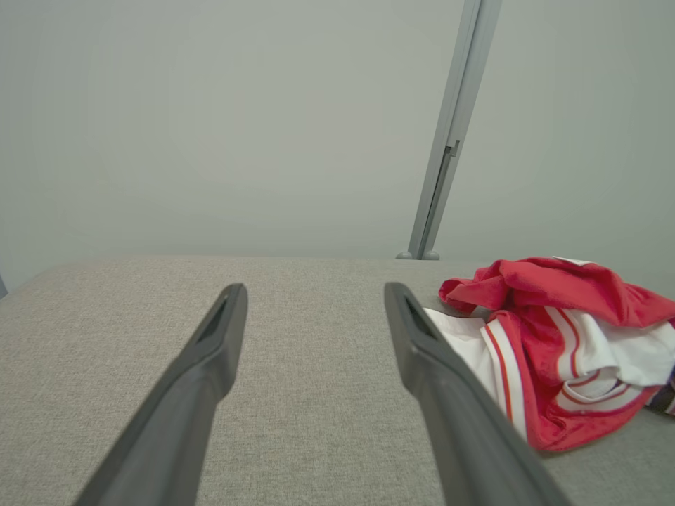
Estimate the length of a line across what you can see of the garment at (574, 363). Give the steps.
True size ≈ 14.9 cm
Edge pixels: (554, 258), (589, 440)
Size in pixels = √((589 − 554)² + (440 − 258)²) = 185 px
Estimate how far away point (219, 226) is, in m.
0.754
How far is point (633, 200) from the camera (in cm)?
82.1
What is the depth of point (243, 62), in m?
0.609
